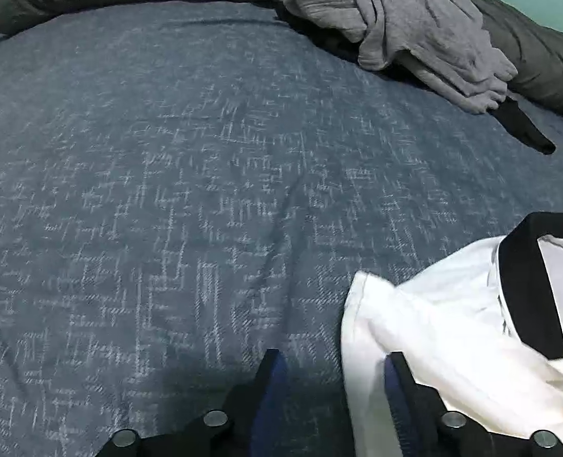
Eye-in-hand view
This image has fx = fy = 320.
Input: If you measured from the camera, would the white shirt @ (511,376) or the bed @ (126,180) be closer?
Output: The white shirt, it seems.
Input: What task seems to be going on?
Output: Probably handling or folding laundry.
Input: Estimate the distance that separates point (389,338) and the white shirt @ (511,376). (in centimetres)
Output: Roughly 7.6 centimeters.
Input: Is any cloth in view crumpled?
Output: Yes, a cloth near the top right is crumpled.
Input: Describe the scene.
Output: A white garment with a black band lies at the lower right of a dark blue-grey fabric surface with a pale crosshatch pattern, which looks like a bed. A crumpled grey cloth sits near the top right. Two dark gripper fingers reach in from the bottom edge.
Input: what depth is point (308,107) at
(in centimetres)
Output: The depth is 26.7 centimeters.
